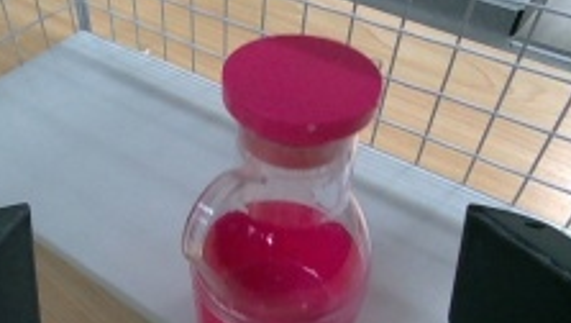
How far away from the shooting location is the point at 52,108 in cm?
32.7

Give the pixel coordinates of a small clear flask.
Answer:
(282,270)

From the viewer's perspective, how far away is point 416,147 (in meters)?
0.342

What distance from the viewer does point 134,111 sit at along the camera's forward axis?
33.0cm

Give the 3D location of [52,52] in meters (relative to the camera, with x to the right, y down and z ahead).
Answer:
(-0.162, -0.077, 0.374)

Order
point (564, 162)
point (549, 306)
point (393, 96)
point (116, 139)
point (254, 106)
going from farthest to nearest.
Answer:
point (393, 96) > point (564, 162) > point (116, 139) > point (254, 106) > point (549, 306)

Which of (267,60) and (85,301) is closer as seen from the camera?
(267,60)

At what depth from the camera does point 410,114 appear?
37.2cm

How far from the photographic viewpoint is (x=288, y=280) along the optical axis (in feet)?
0.562

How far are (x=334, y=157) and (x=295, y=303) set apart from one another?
51 mm

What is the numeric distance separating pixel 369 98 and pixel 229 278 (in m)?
0.068

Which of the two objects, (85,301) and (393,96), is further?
(393,96)

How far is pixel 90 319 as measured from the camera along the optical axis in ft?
0.791

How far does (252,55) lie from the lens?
0.161m

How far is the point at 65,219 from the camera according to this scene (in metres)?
0.263

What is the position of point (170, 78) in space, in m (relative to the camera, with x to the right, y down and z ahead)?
(-0.075, -0.054, 0.358)

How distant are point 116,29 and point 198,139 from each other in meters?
0.170

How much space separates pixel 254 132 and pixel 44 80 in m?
0.258
